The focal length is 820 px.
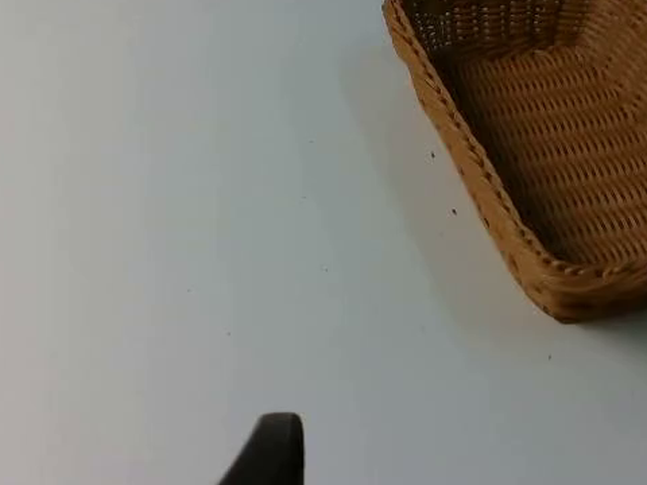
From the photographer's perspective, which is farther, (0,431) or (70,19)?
(70,19)

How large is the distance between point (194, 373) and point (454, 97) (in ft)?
0.955

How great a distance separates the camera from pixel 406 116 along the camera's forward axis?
0.609 metres

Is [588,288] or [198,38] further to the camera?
[198,38]

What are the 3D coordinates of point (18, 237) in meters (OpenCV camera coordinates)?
(-0.188, -0.003, 0.519)

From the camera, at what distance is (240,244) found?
522 millimetres

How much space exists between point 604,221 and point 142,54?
36.8 centimetres

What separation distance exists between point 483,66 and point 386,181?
0.476 feet

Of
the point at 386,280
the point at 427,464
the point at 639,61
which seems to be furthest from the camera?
the point at 639,61

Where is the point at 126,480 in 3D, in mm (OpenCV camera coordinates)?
(-98, 118, 417)

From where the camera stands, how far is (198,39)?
66.3 centimetres

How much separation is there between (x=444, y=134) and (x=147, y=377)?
24.1 centimetres

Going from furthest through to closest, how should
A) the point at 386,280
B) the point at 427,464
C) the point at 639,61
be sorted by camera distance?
the point at 639,61
the point at 386,280
the point at 427,464

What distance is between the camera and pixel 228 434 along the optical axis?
435 millimetres

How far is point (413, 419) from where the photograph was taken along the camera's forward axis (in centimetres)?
44.4

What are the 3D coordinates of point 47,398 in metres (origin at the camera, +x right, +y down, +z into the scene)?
(-0.146, 0.083, 0.446)

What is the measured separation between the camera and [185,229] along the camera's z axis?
0.529 m

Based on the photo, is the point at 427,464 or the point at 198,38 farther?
the point at 198,38

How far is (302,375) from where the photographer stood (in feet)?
1.509

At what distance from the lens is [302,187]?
1.827ft

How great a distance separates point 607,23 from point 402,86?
0.540 ft

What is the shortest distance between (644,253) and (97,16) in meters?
0.459

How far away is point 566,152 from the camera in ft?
1.885
